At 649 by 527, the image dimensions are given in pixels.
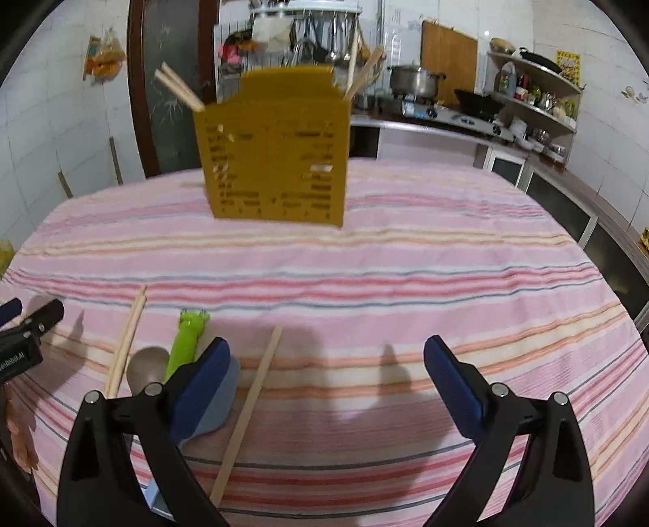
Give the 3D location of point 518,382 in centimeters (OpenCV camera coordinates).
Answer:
(13.4, 8.1, 11.9)

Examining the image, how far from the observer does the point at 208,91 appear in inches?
43.42

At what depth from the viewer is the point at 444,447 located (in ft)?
0.324

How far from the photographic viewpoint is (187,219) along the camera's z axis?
263mm

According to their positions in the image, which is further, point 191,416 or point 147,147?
point 147,147

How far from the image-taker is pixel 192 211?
0.274 meters

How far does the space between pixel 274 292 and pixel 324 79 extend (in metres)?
0.230

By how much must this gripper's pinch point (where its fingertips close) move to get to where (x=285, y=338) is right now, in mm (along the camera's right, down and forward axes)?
(-26, 10, 25)

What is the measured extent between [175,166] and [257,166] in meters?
1.626

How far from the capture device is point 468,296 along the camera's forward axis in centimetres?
18.0

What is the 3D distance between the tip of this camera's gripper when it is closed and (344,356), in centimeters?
2.8

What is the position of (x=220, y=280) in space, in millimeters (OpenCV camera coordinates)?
(-84, 11, 189)

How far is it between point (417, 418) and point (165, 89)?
182.2 centimetres

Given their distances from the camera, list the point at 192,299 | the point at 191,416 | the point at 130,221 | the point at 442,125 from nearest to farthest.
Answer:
the point at 191,416, the point at 192,299, the point at 130,221, the point at 442,125

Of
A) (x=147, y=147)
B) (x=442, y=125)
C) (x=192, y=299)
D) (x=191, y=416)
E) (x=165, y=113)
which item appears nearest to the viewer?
(x=191, y=416)

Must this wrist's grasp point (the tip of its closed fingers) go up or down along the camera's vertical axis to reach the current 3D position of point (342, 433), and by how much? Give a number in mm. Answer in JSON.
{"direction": "down", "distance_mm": 52}

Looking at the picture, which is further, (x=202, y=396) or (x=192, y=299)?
(x=192, y=299)

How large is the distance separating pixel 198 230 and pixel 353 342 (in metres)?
0.202

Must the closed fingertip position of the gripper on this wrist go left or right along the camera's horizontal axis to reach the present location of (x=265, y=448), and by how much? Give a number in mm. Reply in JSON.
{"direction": "left", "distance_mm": 32}

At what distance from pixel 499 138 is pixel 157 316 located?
152.8cm

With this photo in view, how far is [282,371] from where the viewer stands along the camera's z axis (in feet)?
0.451

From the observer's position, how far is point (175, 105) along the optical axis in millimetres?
1111

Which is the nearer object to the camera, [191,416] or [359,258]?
[191,416]

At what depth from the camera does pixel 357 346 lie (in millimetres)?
151

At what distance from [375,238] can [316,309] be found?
0.101 metres

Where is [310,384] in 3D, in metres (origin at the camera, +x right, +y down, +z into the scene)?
(-0.009, 0.068, 0.132)

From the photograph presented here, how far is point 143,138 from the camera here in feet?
3.905
